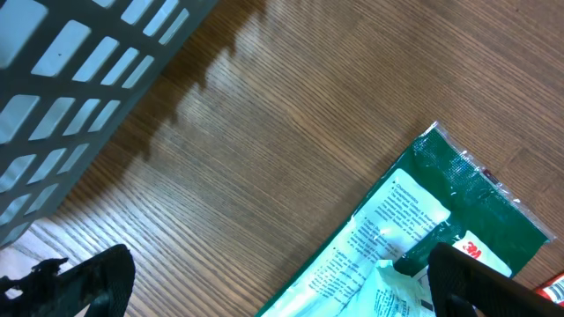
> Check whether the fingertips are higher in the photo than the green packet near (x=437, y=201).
no
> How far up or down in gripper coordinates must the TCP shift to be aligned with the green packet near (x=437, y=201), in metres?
down by 0.055 metres
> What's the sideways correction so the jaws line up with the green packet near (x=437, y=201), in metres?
right by 0.120 metres
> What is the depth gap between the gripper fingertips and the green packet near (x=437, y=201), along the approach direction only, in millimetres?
114 millimetres
